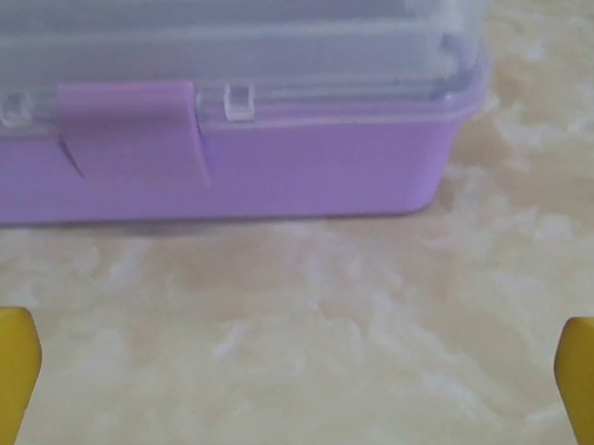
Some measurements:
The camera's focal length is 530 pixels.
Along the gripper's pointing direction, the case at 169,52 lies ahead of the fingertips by 4.2in.
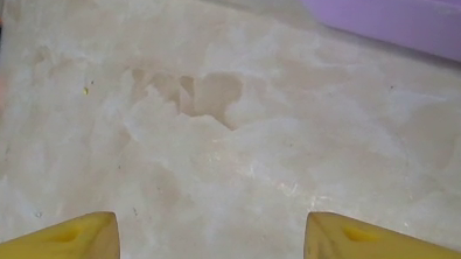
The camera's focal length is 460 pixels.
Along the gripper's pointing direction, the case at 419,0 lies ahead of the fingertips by 2.2in.
